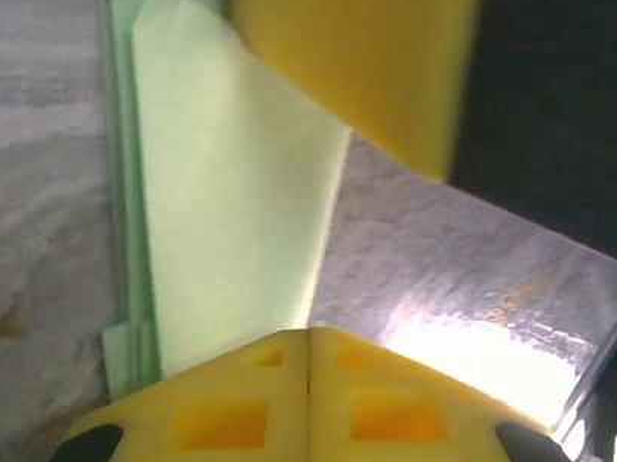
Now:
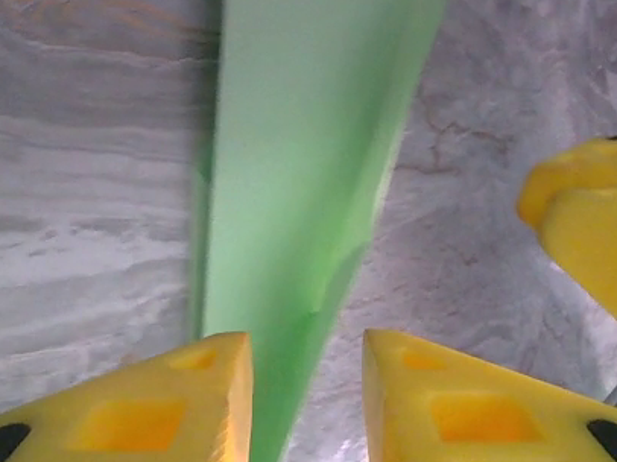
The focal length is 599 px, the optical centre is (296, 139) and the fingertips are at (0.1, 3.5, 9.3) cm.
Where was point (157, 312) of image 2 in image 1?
[52, 231]
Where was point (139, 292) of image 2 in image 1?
[2, 206]
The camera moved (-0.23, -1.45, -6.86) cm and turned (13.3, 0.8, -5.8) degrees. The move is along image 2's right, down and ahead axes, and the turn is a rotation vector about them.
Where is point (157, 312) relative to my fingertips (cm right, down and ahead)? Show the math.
Same point in image 1: (52, 231)
Lens distortion: small
With the camera's turn undone = (52, 231) rotated by (-13.3, -0.8, 5.8) degrees = (11, 354)
Shift in x = 11 − 157 = -146 px
Pixels from centre = 11 − 296 = -285 px
Depth = (focal length × move right − pixels from centre × move ahead) ÷ shift = (599 × (-0.23) − (-285) × (-6.86)) ÷ (-146) = (-137.77 − 1955.1) ÷ (-146) = -2092.87 ÷ (-146) = 14.3 cm
Right of the camera = (x − centre x) × depth ÷ focal length = (157 − 296) × 14.3 ÷ 599 = -3.3 cm
Down from the camera = (y − centre y) × depth ÷ focal length = (312 − 139) × 14.3 ÷ 599 = 4.1 cm
Offset = (right, down, depth) − fingertips = (-3.3, 4.1, 14.3) − (0.1, 3.5, 9.3) = (-3.4, 0.6, 5.0) cm
Would the fingertips close on that exact spot? no
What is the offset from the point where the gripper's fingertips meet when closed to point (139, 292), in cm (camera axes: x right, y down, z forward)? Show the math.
Same point in image 1: (2, 206)
Lens distortion: small
With the camera's turn undone = (2, 206) rotated by (-13.3, -0.8, 5.8) degrees = (-36, 321)
Shift in x = -36 − 139 = -175 px
Pixels from centre = -36 − 296 = -332 px
Depth = (focal length × move right − pixels from centre × move ahead) ÷ shift = (599 × (-0.23) − (-332) × (-6.86)) ÷ (-175) = (-137.77 − 2277.52) ÷ (-175) = -2415.29 ÷ (-175) = 13.8 cm
Right of the camera = (x − centre x) × depth ÷ focal length = (139 − 296) × 13.8 ÷ 599 = -3.6 cm
Down from the camera = (y − centre y) × depth ÷ focal length = (292 − 139) × 13.8 ÷ 599 = 3.5 cm
Offset = (right, down, depth) − fingertips = (-3.6, 3.5, 13.8) − (0.1, 3.5, 9.3) = (-3.7, 0.0, 4.5) cm
Would the fingertips close on that exact spot? no
